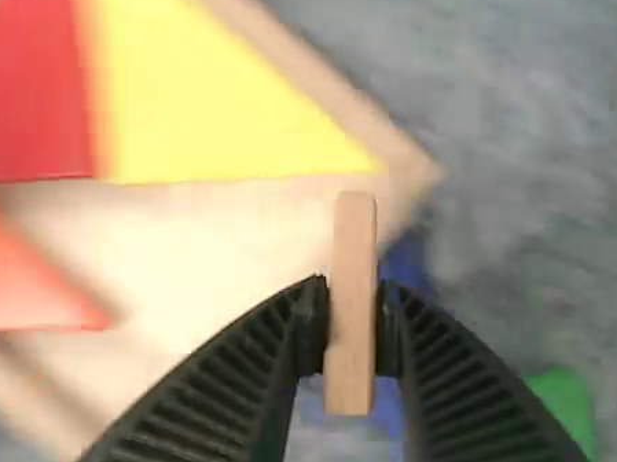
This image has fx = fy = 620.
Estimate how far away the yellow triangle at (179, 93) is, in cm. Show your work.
Actual span ~ 4.9 cm
Edge pixels: (106, 177), (233, 32)
Apparent span = sqrt((233 - 106)**2 + (177 - 32)**2) = 193 px
Depth = focal length * actual span / apparent span = 620 * 4.9 / 193 = 15.7 cm
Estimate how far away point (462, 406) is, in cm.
9.2
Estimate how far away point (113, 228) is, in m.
0.164
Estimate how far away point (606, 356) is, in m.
0.176
